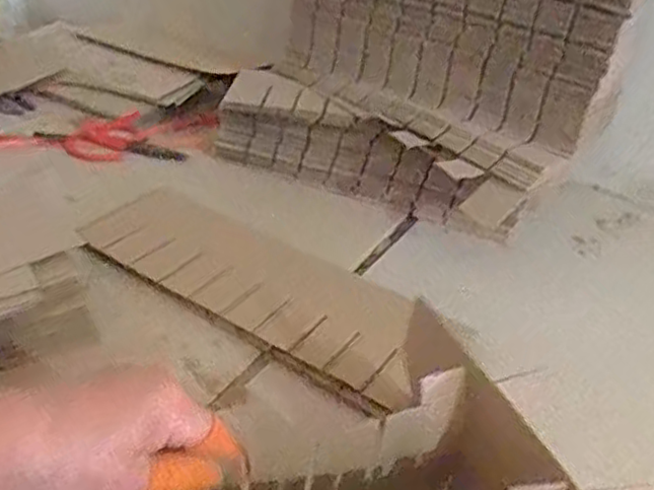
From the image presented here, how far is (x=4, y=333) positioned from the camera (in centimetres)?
50.9

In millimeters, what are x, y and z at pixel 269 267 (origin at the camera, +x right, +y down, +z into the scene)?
(-53, 21, 626)

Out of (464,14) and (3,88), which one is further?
(3,88)

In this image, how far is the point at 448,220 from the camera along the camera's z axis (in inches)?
28.70

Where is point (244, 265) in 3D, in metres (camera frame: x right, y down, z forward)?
(-0.076, 0.019, 0.626)

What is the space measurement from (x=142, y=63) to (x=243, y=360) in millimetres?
558

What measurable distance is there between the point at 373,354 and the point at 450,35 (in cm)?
35.2

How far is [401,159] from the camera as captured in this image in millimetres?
733

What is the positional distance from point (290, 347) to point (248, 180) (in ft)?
0.912

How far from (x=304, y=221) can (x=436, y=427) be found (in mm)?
345

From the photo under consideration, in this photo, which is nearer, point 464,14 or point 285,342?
point 285,342

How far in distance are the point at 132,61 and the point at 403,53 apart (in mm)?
416

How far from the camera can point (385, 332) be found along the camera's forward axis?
0.576m

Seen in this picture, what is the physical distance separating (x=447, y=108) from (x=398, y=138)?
70 mm

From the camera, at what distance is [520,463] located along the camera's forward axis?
403 mm

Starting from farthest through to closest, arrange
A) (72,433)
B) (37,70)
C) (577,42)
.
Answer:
1. (37,70)
2. (577,42)
3. (72,433)

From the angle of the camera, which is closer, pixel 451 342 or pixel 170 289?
pixel 451 342

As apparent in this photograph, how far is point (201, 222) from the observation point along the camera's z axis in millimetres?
683

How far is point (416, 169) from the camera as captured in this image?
732 millimetres

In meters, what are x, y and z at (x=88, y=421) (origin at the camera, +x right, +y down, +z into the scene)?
(-0.102, 0.075, 0.289)

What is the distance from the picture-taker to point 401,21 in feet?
2.354

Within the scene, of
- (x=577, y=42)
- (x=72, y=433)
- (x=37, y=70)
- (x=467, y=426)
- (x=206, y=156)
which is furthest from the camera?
(x=37, y=70)

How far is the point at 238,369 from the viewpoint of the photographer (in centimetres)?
54.4
